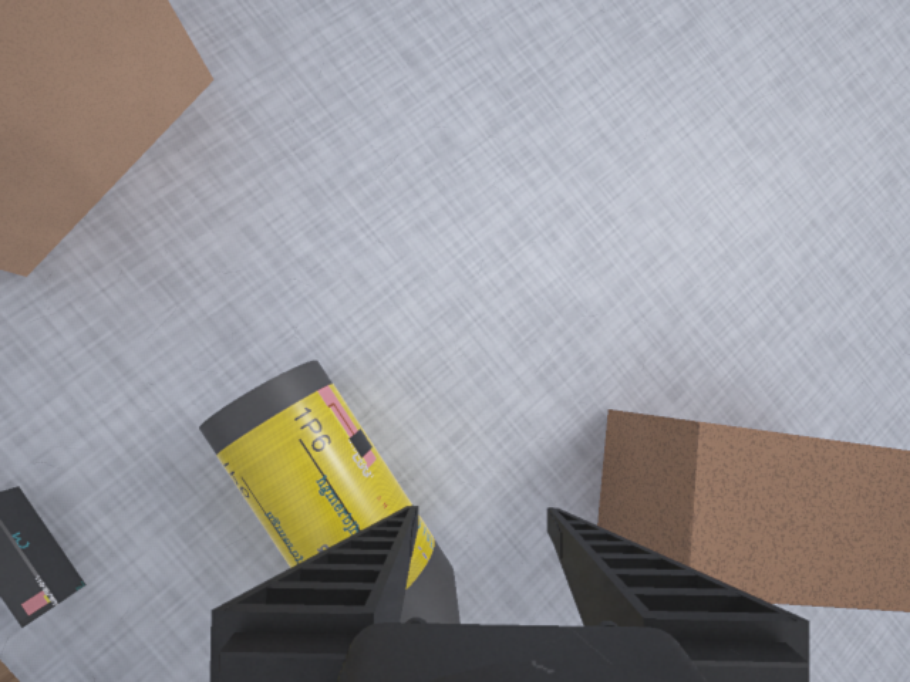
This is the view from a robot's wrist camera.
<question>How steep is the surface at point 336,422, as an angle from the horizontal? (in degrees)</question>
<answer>54°.</answer>
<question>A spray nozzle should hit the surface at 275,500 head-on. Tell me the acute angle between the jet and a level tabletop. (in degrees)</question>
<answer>65°.</answer>
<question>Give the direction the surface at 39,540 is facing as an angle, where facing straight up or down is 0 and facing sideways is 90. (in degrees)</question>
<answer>90°.</answer>
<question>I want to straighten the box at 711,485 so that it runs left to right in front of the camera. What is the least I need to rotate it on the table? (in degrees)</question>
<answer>8°.</answer>
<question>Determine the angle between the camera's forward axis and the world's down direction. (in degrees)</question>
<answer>11°.</answer>
